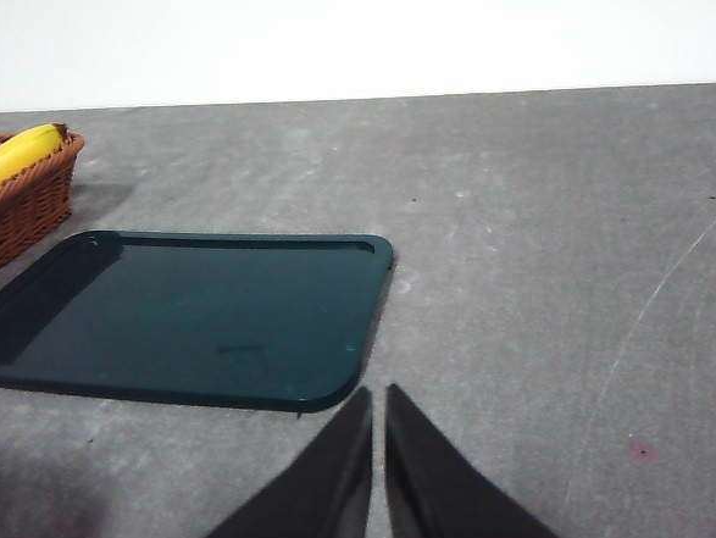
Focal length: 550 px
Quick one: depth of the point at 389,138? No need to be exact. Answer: 59 cm.
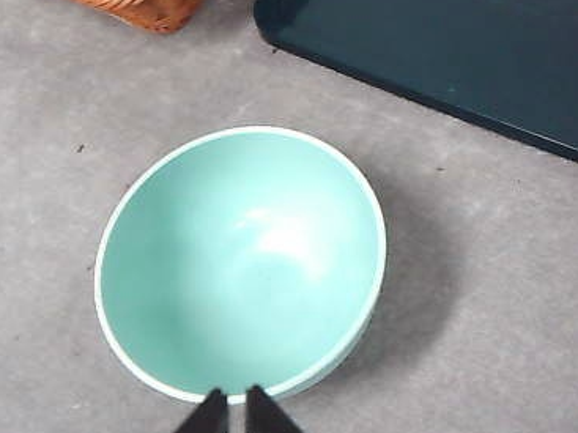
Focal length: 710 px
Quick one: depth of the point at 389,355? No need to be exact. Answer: 31 cm.
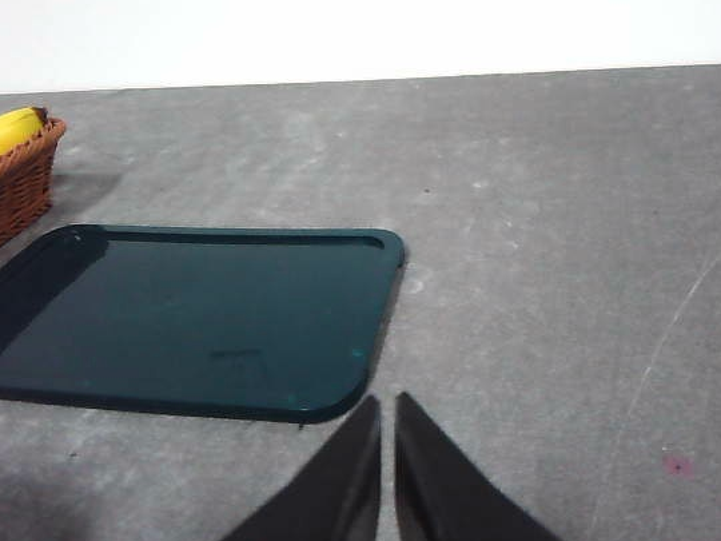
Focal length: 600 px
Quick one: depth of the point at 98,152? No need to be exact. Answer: 61 cm.
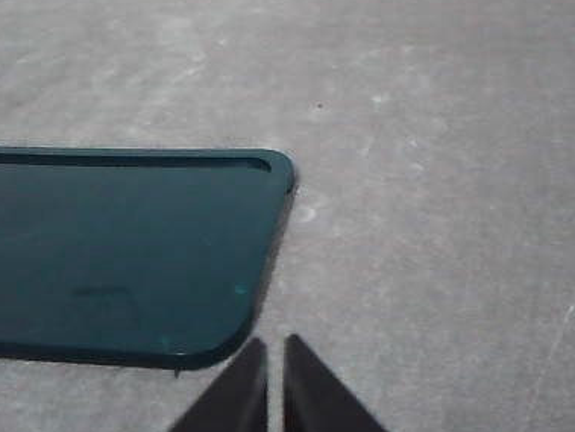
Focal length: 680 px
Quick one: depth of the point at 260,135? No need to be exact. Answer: 43 cm.
